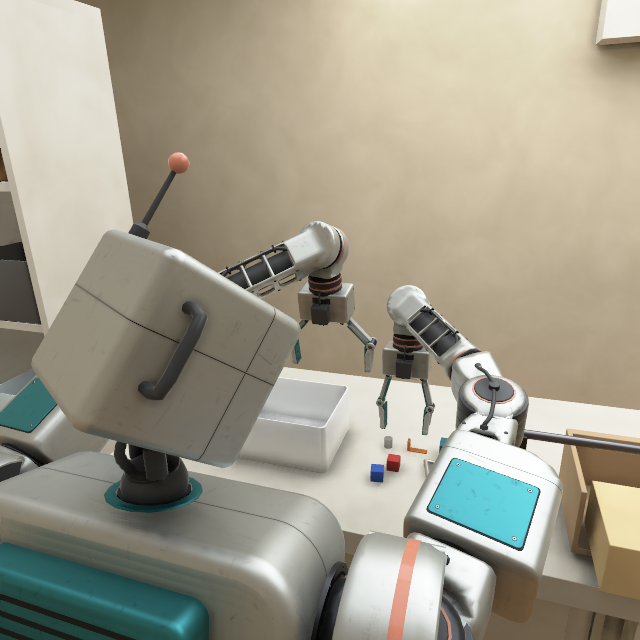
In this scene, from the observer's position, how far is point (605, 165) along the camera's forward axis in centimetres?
232.4

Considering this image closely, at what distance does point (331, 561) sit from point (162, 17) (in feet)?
10.17

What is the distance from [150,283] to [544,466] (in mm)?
488

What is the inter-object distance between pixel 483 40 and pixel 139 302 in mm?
2481

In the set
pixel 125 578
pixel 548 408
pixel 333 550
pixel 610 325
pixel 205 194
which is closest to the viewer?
pixel 125 578

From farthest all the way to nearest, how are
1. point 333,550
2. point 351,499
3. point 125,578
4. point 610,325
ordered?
1. point 610,325
2. point 351,499
3. point 333,550
4. point 125,578

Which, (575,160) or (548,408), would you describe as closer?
(548,408)

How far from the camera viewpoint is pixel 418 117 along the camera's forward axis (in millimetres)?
2511

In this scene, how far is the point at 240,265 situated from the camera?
0.88m

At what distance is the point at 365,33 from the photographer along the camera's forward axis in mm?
2461

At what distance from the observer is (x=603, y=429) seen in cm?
134.3

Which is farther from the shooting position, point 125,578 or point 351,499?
point 351,499

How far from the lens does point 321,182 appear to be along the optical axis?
2.78 metres

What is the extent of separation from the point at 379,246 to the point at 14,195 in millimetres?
1804

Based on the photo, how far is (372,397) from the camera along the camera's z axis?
1.54 meters

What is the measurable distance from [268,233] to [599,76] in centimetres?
183.2

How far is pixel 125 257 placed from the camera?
451 mm

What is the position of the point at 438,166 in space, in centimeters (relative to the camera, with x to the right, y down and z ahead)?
(61.2, -79.3, 255.8)

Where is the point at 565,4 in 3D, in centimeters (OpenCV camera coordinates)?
(107.7, -138.4, 217.2)

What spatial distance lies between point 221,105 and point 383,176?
3.344ft

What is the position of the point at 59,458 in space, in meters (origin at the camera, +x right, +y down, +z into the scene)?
(-0.361, 0.192, 0.687)

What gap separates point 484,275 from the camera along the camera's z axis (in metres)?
2.67

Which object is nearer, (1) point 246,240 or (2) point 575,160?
(2) point 575,160
